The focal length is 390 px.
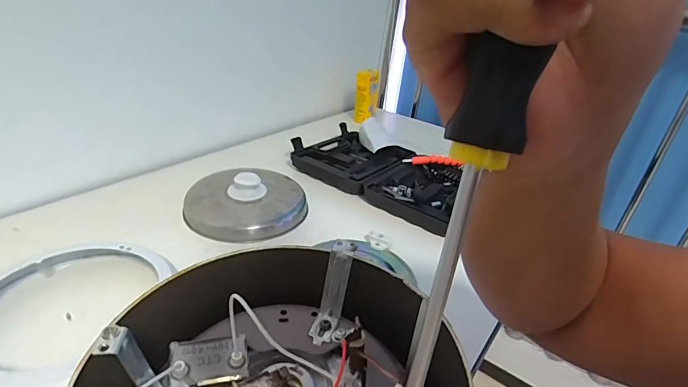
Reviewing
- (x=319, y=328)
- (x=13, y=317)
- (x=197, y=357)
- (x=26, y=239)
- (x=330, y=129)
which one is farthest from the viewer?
(x=330, y=129)

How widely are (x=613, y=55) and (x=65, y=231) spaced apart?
61.7 centimetres

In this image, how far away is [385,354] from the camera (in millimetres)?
290

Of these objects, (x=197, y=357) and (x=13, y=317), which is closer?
(x=197, y=357)

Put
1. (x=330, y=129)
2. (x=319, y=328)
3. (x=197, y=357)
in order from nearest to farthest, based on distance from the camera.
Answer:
1. (x=197, y=357)
2. (x=319, y=328)
3. (x=330, y=129)

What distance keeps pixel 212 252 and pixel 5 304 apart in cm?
21.6

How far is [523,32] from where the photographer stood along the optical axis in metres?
0.090

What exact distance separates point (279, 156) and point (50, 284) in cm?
47.3

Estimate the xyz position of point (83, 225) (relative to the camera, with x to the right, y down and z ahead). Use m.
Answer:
(-0.360, 0.044, 0.537)

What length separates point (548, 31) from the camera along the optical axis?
0.088 metres

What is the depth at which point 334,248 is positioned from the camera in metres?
0.274

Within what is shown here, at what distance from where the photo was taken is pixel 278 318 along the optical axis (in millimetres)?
285

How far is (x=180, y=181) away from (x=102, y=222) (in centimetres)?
14.8

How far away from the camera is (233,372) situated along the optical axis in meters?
0.239

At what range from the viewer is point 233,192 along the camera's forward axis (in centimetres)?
60.5

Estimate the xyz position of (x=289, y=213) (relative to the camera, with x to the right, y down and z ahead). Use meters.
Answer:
(-0.083, 0.030, 0.591)

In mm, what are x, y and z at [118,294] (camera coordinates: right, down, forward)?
(-248, 111, 428)

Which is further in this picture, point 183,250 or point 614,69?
point 183,250

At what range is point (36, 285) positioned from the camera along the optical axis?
445 mm

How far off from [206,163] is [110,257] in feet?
0.965

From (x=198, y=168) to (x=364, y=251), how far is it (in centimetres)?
37.2

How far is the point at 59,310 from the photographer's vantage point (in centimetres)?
41.6

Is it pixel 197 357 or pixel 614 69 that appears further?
pixel 197 357
